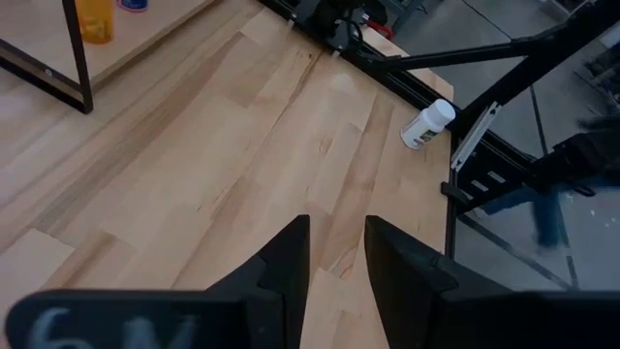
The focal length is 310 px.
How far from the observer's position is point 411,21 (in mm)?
3028

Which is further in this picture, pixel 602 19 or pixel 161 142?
pixel 602 19

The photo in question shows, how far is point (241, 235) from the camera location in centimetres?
37.0

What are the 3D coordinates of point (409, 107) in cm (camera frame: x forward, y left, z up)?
(67.0, -20.8, 15.1)

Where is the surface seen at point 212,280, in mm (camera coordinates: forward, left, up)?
(332, 105, -109)

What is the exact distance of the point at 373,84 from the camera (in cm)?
65.1

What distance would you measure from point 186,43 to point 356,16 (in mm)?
347

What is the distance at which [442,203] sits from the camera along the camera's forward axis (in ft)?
1.846

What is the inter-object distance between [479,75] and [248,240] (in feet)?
10.792

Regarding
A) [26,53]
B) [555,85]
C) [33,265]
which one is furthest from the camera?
[555,85]

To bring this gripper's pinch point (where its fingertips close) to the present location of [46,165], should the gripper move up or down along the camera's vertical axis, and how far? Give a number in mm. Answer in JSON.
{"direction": "up", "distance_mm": 32}

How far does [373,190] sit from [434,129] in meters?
0.168

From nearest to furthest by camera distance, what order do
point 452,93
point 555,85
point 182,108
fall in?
point 182,108
point 452,93
point 555,85

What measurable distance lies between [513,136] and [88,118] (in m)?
3.124

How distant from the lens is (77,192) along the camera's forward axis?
315mm

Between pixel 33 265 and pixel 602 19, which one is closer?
pixel 33 265

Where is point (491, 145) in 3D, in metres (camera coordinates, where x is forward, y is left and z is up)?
(0.705, -0.406, 0.072)

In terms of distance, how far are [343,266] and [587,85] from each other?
598.6cm

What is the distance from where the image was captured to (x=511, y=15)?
4.670 metres

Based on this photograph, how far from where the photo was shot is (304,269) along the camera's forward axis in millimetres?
87

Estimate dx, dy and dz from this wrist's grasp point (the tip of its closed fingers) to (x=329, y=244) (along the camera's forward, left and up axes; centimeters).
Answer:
(30.7, -1.3, -7.0)

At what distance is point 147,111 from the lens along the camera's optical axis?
1.291ft

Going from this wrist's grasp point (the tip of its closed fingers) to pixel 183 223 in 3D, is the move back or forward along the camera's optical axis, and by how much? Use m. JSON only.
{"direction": "forward", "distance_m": 0.237}

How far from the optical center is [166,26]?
0.418 m

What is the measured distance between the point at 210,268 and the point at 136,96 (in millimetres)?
239

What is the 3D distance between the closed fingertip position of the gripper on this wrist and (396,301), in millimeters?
35
